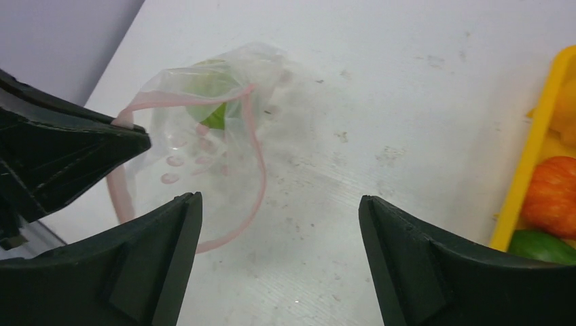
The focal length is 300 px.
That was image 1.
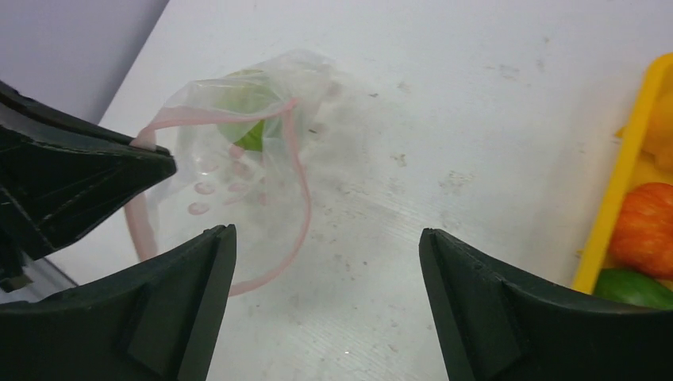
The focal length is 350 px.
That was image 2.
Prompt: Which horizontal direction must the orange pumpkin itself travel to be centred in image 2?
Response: left

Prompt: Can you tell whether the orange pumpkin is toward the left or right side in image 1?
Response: right

